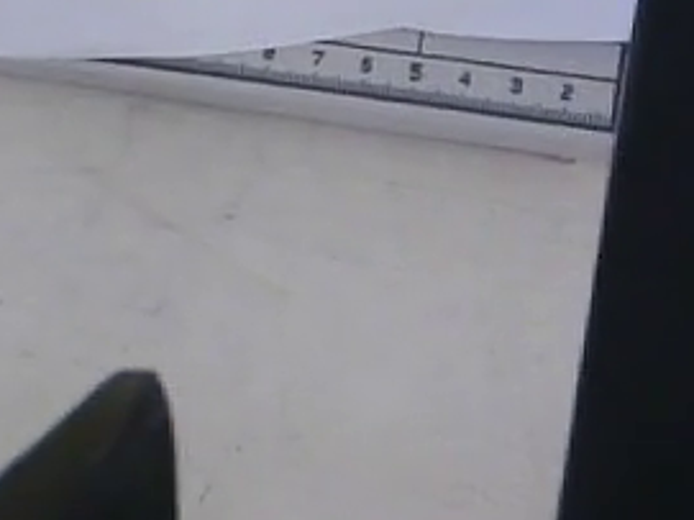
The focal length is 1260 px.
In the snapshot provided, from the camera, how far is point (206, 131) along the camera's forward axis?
0.961 feet

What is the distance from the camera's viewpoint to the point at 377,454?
282mm

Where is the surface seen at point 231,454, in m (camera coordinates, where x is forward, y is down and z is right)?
(0.289, 0.042, -0.025)

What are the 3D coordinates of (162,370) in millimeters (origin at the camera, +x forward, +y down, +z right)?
(293, 24, -41)

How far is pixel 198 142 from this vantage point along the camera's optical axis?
293mm

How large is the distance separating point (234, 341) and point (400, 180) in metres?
0.052

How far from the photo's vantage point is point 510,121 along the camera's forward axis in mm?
241

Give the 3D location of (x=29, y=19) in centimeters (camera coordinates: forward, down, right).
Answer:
(26.1, -4.9, -6.4)

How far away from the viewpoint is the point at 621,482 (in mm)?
102

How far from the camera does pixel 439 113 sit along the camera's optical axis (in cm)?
24.5

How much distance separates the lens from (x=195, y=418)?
29.1 cm

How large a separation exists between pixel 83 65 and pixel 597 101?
0.104 m

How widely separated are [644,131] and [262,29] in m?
0.152

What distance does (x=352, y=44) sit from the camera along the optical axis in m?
0.248

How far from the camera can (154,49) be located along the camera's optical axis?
0.256 meters
